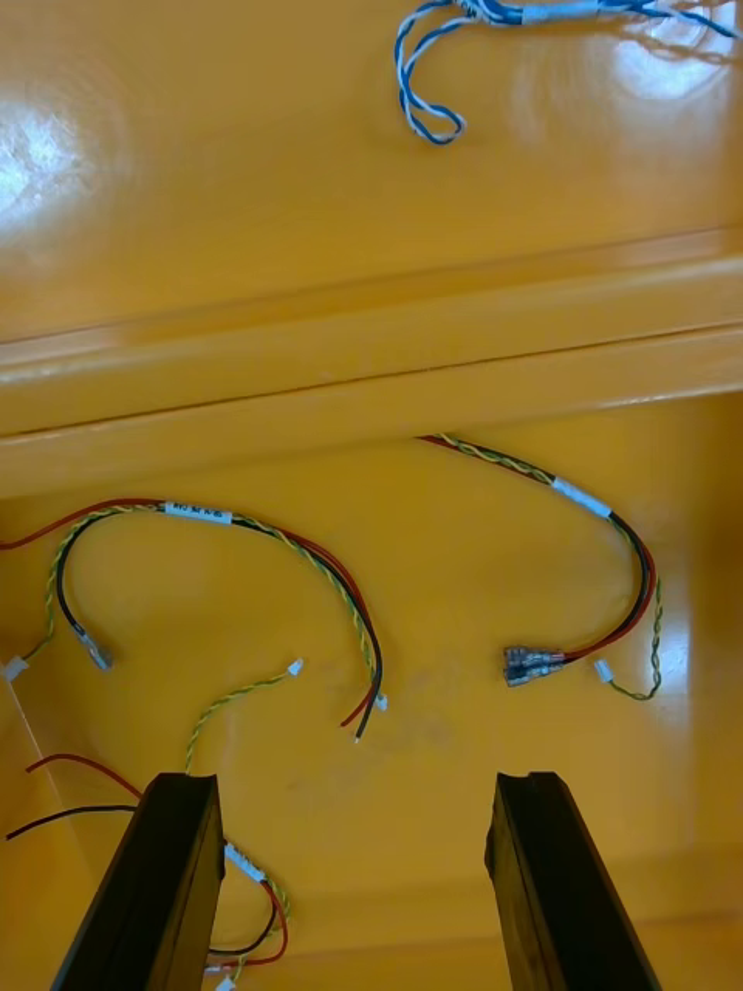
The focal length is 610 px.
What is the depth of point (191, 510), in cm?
21.3
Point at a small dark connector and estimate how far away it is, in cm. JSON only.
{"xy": [519, 666], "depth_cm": 23.3}
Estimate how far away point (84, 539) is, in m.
0.220
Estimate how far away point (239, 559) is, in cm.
22.2
